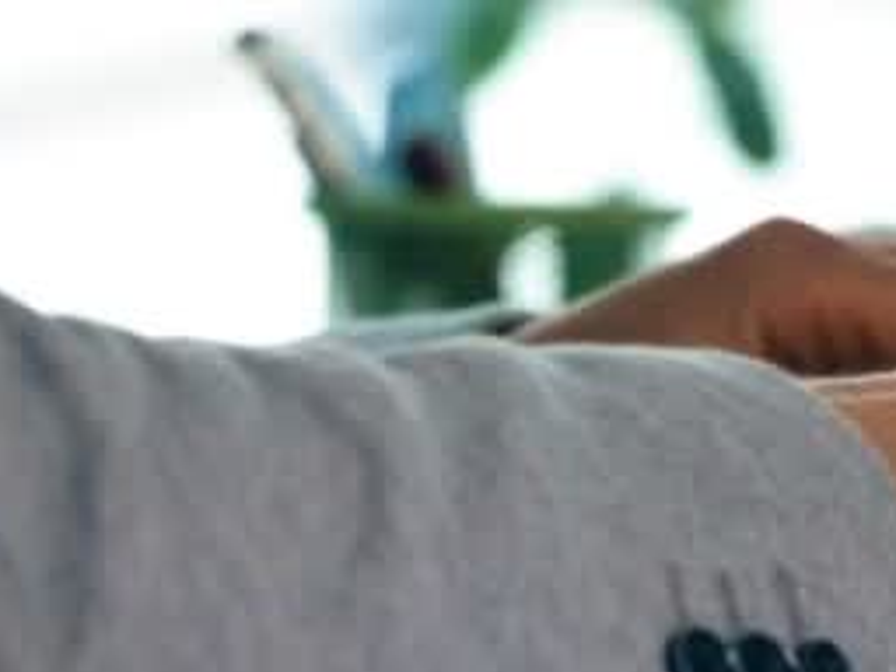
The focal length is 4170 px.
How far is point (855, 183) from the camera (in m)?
2.478
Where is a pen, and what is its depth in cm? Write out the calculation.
Position in the image: (309, 113)
Edges: (253, 29), (362, 187)
Apparent size = sqrt((362 - 253)**2 + (187 - 29)**2) = 192 px
Real size ~ 8.1 cm
Depth = focal length * real size / apparent size = 4170 * 8.1 / 192 = 175.9 cm
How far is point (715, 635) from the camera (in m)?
0.777
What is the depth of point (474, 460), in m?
0.764
